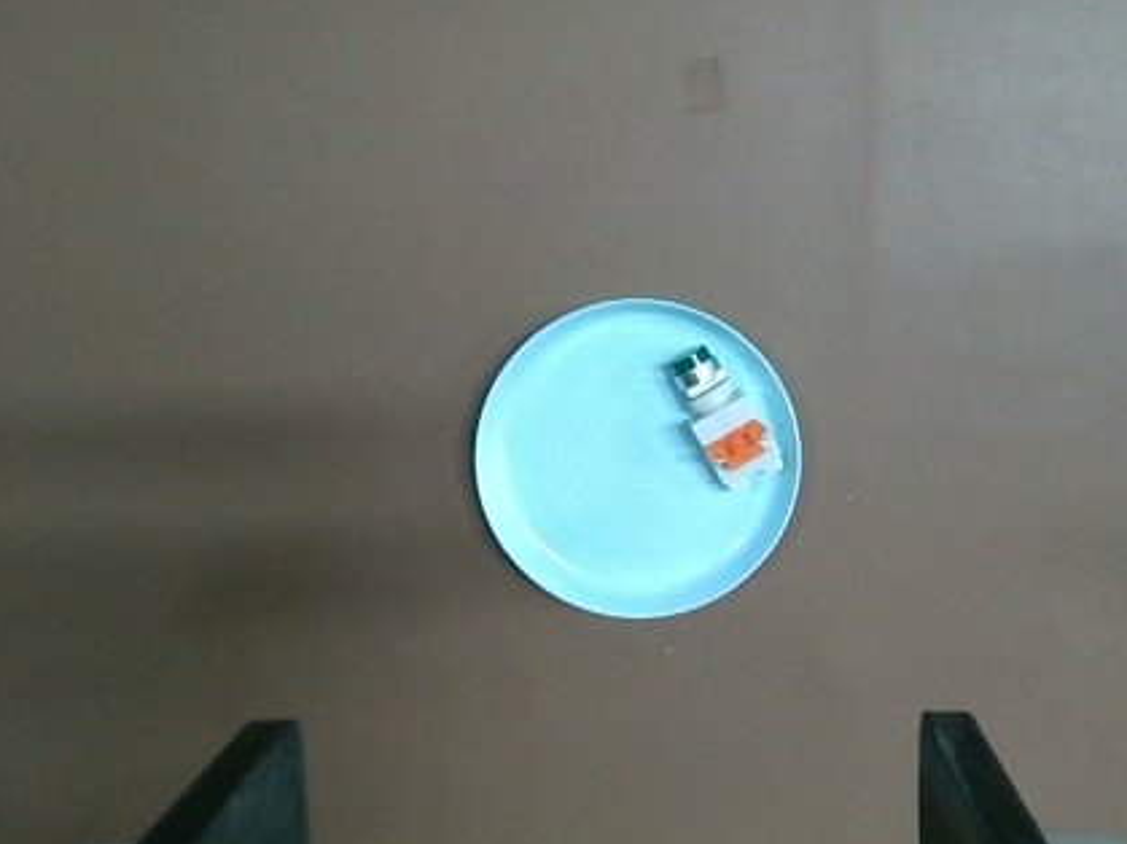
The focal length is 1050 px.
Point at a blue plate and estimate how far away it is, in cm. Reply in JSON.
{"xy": [601, 493], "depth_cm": 60.4}
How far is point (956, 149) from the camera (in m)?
0.591
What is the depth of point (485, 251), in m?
0.593
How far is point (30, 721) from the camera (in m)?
0.617
